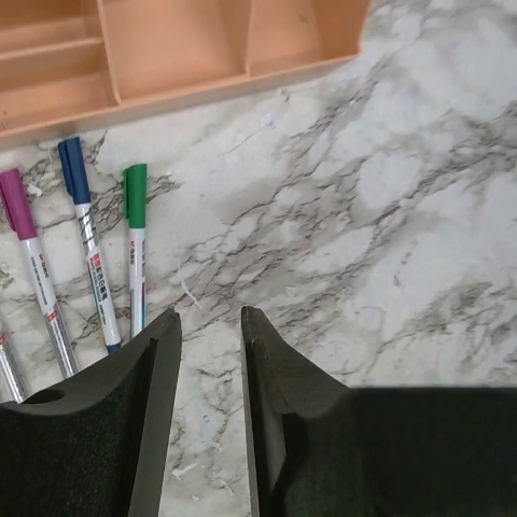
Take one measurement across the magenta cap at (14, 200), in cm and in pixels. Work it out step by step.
True size ≈ 4.1 cm
Endpoints: (6, 171), (26, 240)
Size in the image = √((26 − 6)² + (240 − 171)²) = 72 px
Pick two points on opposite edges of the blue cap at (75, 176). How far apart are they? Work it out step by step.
True size ≈ 3.9 cm
Endpoints: (68, 139), (81, 204)
Size in the image = √((81 − 68)² + (204 − 139)²) = 66 px
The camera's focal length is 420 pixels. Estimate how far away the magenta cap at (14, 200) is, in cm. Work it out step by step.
Depth = focal length × true size / size in the image = 420 × 4.1 / 72 = 23.9 cm
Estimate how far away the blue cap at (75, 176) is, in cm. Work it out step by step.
Depth = focal length × true size / size in the image = 420 × 3.9 / 66 = 24.8 cm
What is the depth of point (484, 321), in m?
0.40
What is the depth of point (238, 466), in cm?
32.6
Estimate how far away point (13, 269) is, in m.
0.26
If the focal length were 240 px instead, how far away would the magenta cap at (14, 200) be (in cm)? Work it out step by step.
Depth = focal length × true size / size in the image = 240 × 4.1 / 72 = 13.7 cm
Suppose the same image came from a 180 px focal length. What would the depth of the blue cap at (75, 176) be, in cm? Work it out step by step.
Depth = focal length × true size / size in the image = 180 × 3.9 / 66 = 10.6 cm
